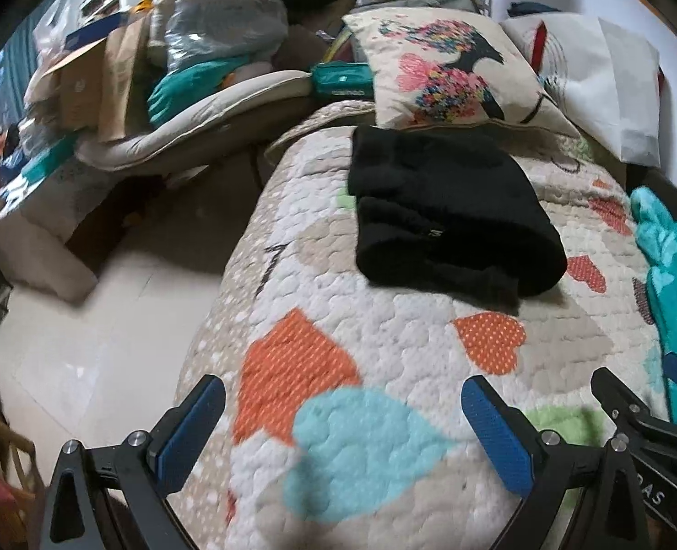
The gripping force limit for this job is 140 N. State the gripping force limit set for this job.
140 N
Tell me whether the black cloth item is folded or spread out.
The black cloth item is folded.
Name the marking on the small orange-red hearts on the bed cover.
Small white dots
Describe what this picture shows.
A gripper with blue pads reaches over a bed with a colourful quilt, a folded black cloth item and pillows, with a pile of boxes and bags off to the left.
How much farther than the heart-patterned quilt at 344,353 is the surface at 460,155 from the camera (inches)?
Roughly 2.7 inches.
